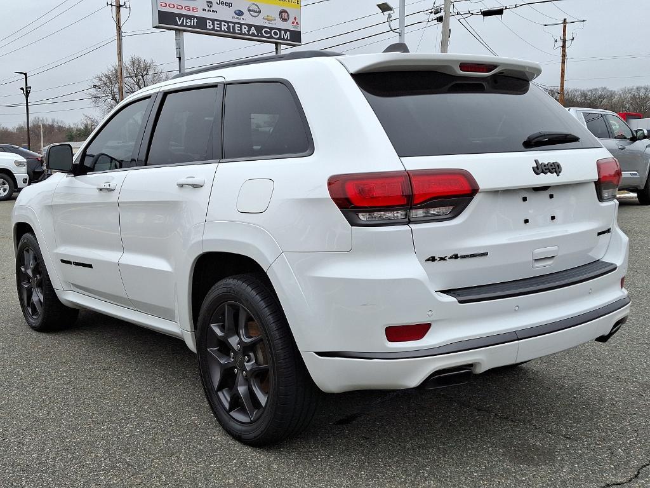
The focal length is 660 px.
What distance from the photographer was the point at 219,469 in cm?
289

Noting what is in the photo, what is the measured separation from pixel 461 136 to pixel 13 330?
4.14 metres

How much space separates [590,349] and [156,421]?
2836mm

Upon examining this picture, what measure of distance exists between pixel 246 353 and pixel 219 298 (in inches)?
11.3

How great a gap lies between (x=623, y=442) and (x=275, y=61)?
241 cm

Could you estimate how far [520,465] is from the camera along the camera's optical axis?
2852 mm

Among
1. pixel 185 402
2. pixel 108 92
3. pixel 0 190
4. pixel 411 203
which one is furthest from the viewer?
pixel 108 92

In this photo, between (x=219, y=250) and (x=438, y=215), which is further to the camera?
(x=219, y=250)

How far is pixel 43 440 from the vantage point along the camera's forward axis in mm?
3215

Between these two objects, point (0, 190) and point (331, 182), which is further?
point (0, 190)

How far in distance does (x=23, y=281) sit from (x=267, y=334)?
3417mm

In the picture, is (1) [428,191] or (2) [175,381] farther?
(2) [175,381]

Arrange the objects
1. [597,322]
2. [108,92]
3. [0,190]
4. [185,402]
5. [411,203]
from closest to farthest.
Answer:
[411,203]
[597,322]
[185,402]
[0,190]
[108,92]

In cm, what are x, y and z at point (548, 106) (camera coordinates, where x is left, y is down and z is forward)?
(-111, -68, 330)

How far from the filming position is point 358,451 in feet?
9.94

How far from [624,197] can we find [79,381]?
51.5ft

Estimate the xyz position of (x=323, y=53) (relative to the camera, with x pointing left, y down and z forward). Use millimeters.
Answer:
(7, -862, 3004)

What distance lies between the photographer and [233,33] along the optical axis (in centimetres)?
2794

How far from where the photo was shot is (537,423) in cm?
328

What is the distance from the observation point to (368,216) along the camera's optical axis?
8.34 ft

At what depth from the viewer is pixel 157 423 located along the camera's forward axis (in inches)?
134

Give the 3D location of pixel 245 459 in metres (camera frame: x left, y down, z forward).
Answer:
(0.36, 0.97, 2.98)

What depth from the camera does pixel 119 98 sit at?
161 feet
